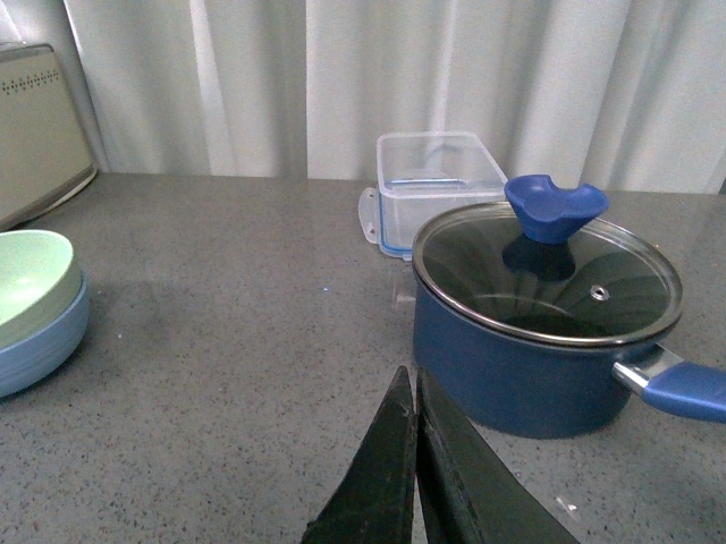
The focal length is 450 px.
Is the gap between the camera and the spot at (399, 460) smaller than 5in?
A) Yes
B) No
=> A
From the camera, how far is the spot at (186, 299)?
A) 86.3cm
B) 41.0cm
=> B
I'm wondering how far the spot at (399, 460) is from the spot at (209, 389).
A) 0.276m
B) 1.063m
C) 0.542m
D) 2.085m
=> A
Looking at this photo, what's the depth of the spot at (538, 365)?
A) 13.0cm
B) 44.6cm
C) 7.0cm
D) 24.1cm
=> D
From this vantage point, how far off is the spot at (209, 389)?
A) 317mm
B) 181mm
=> A
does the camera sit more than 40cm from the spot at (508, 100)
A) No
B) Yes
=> B
